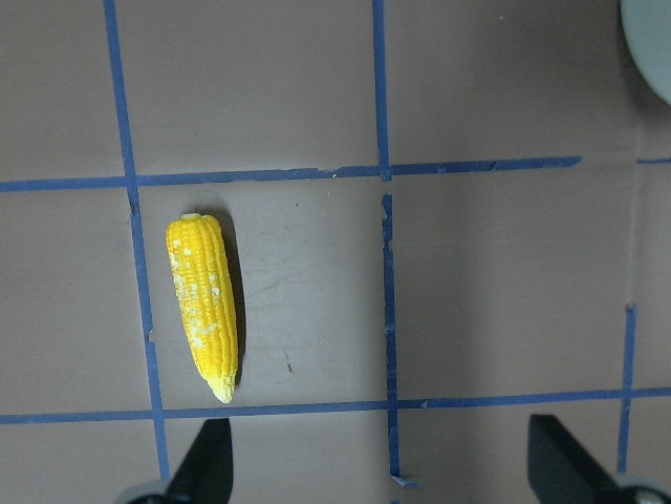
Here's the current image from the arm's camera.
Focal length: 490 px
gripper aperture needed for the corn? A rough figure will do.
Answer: approx. 4 centimeters
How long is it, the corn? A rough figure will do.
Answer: approx. 18 centimeters
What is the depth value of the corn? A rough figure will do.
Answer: approx. 43 centimeters
